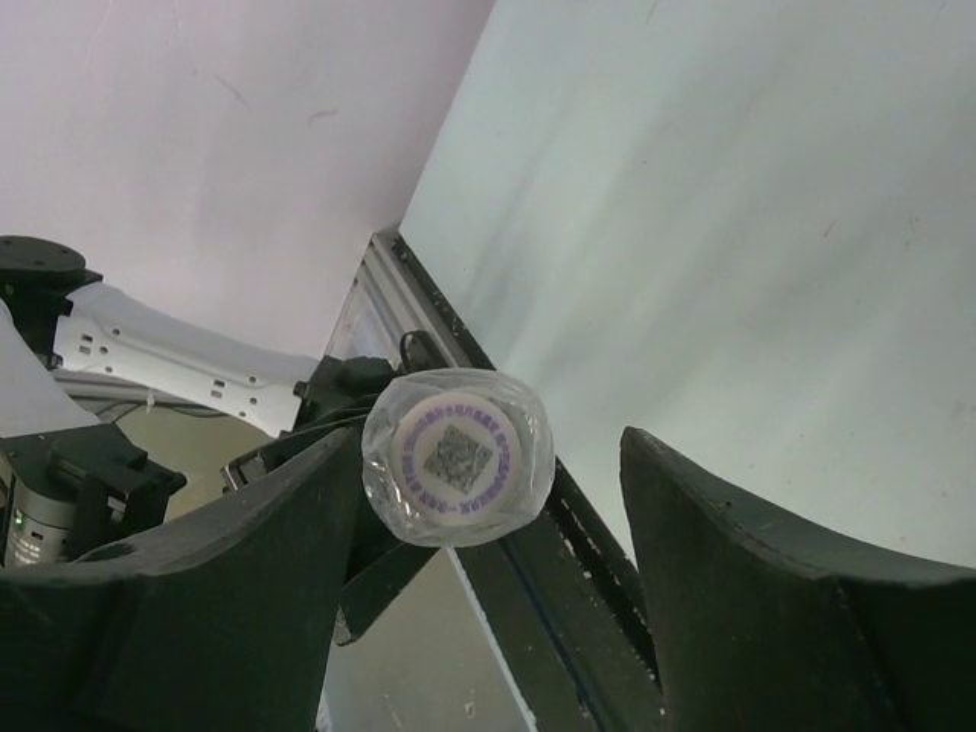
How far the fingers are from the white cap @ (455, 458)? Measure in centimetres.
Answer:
About 1.9 centimetres from the white cap @ (455, 458).
